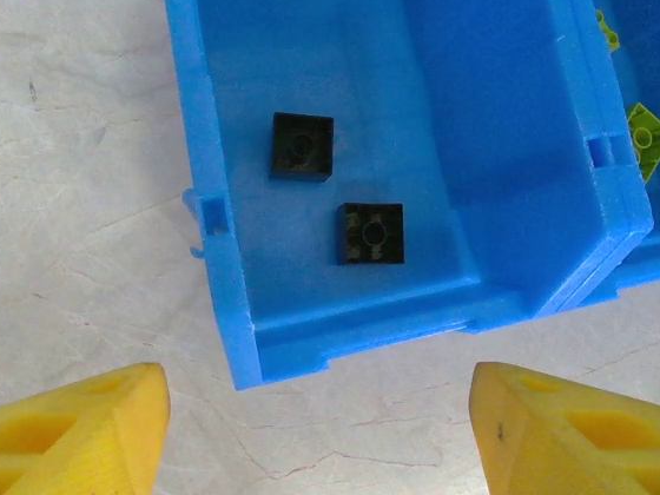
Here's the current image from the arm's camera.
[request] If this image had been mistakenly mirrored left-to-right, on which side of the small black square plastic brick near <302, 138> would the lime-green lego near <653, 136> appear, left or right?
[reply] left
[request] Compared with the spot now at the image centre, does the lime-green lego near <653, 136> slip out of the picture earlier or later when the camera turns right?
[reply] later
